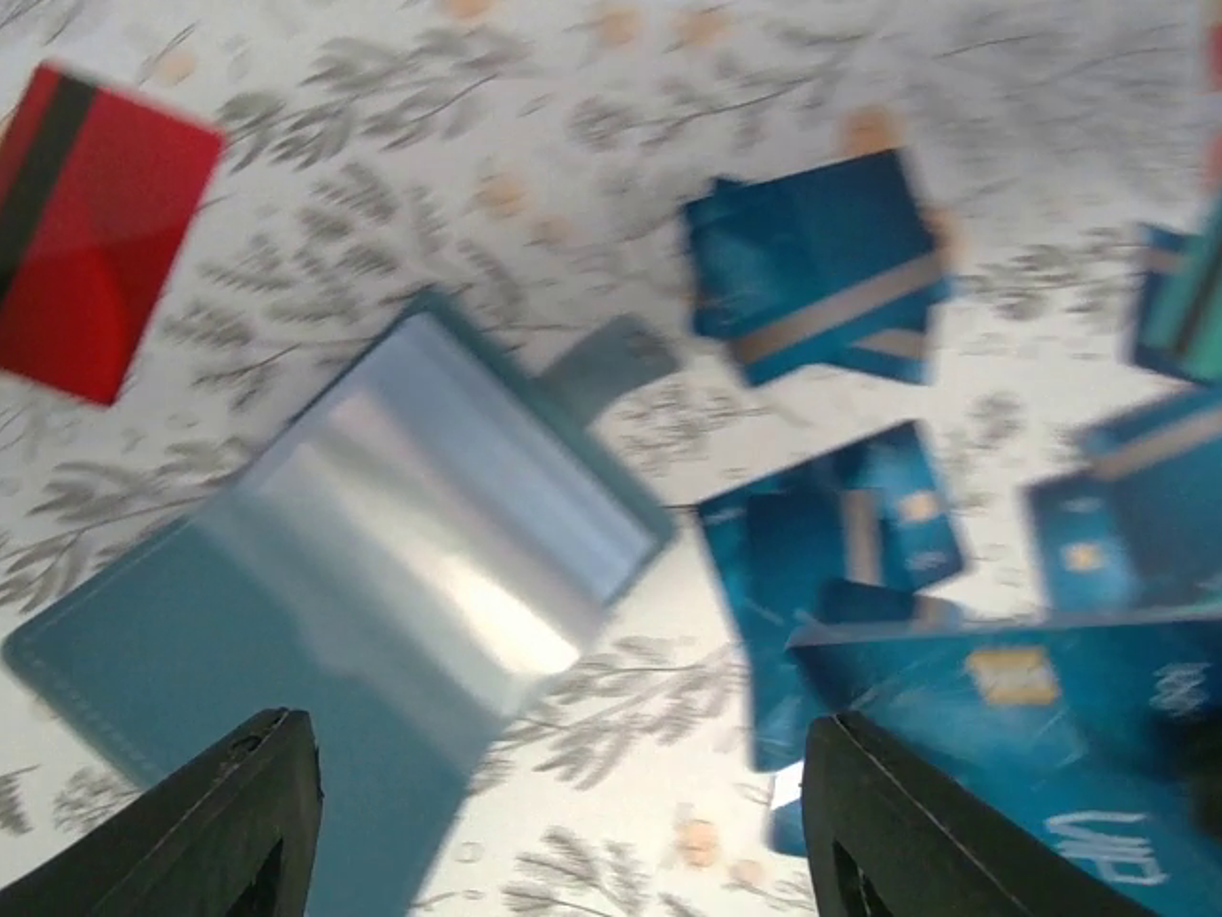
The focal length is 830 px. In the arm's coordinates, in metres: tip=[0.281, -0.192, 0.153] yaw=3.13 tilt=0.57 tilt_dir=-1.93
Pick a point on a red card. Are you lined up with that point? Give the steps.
Red card: at (54, 276)
Spot straight below the gripper: (463, 633)
Offset right in the image ≈ -0.110 m
Offset up in the image ≈ 0.097 m
Image right, in the arm's axes = (cos(yaw), sin(yaw)) = (cos(3.13), sin(3.13)) = (-1.000, 0.012)
Image up, in the arm's axes = (-sin(yaw), cos(yaw)) = (-0.012, -1.000)
Move = offset right · image right + offset up · image up = -0.110 · (-1.000, 0.012) + 0.097 · (-0.012, -1.000) = (0.109, -0.098) m
Goal = tip + move = (0.281, -0.192) + (0.109, -0.098) = (0.390, -0.290) m
Distance to move = √(0.109² + (-0.098)²) = 0.147 m
Lined up (within 0.02 m)? 0.147 ≥ 0.02, so no
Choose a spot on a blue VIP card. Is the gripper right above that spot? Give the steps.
Blue VIP card: at (818, 281)
Spot straight below the gripper: (463, 633)
Offset right in the image ≈ 0.115 m
Offset up in the image ≈ 0.106 m
Image right, in the arm's axes = (cos(yaw), sin(yaw)) = (cos(3.13), sin(3.13)) = (-1.000, 0.012)
Image up, in the arm's axes = (-sin(yaw), cos(yaw)) = (-0.012, -1.000)
Move = offset right · image right + offset up · image up = 0.115 · (-1.000, 0.012) + 0.106 · (-0.012, -1.000) = (-0.116, -0.105) m
Goal = tip + move = (0.281, -0.192) + (-0.116, -0.105) = (0.165, -0.297) m
Distance to move = √((-0.116)² + (-0.105)²) = 0.156 m
Lined up (within 0.02 m)? 0.156 ≥ 0.02, so no
